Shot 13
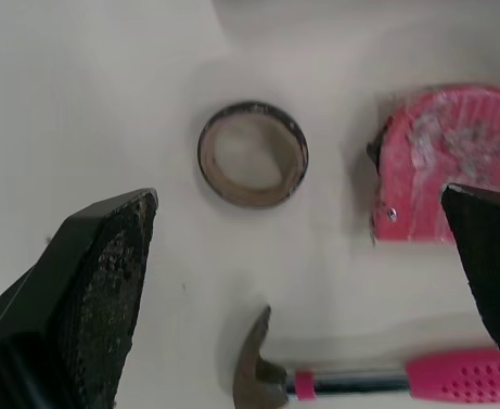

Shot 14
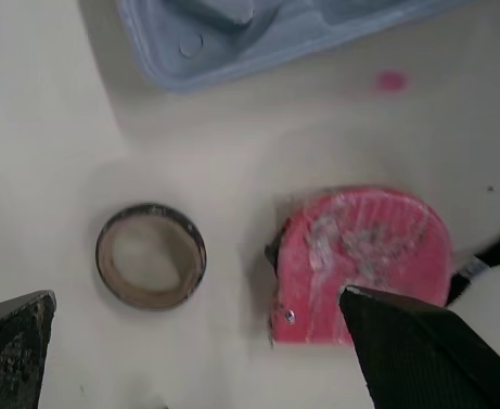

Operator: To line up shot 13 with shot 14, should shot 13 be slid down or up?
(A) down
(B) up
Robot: A
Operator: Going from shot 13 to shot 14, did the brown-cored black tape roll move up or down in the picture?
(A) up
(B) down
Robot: B
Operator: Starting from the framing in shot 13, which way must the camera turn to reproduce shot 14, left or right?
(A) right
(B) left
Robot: A
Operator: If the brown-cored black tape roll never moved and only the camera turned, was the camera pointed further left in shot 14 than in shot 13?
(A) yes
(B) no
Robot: B
